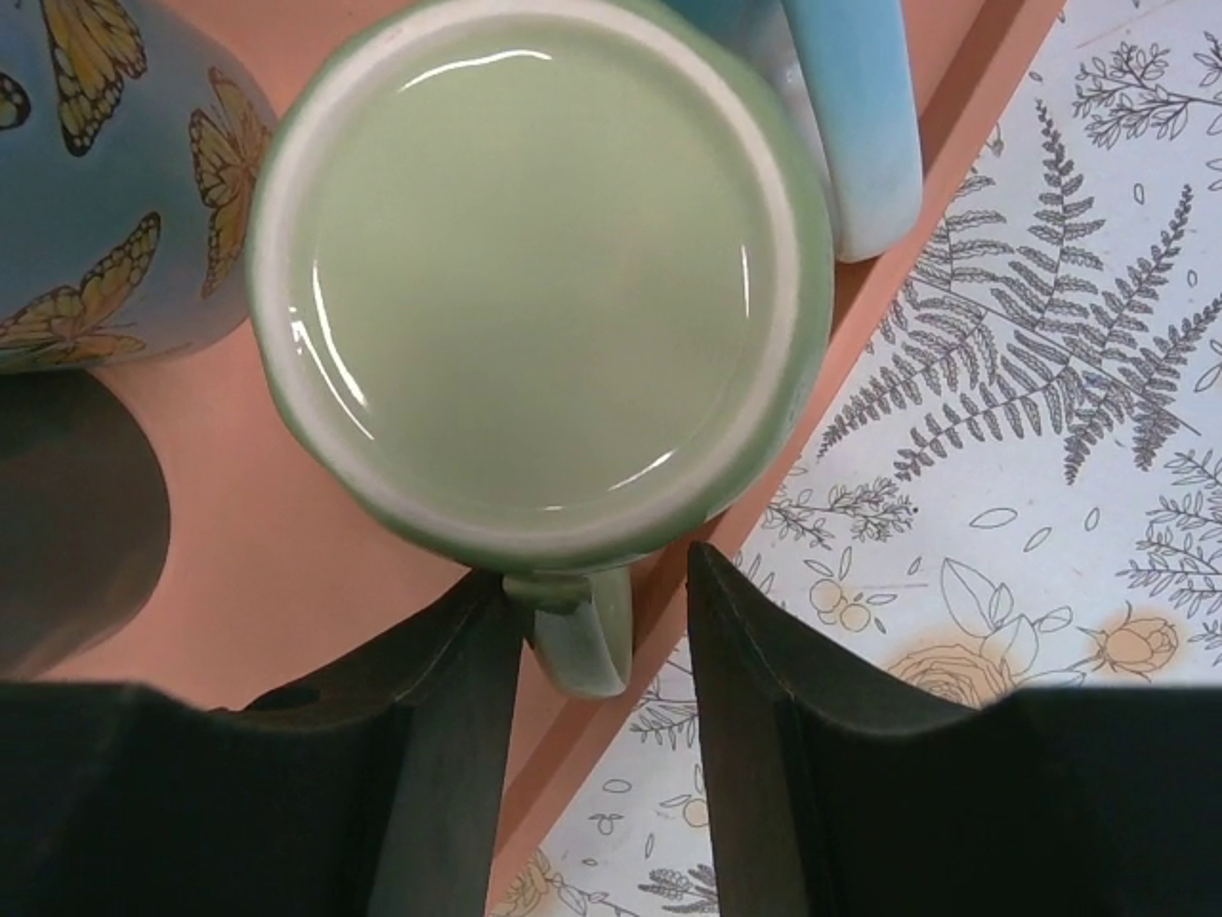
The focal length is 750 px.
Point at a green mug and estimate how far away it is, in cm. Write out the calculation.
Location: (541, 268)
Opposite edges: (279, 131), (776, 453)
Apparent size = sqrt((776 - 279)^2 + (453 - 131)^2) = 592 px
Actual size ≈ 7.6 cm
Depth = focal length * actual size / apparent size = 750 * 7.6 / 592 = 9.6 cm
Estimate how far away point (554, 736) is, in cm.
19.6
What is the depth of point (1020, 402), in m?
0.197
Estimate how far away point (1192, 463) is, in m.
0.197
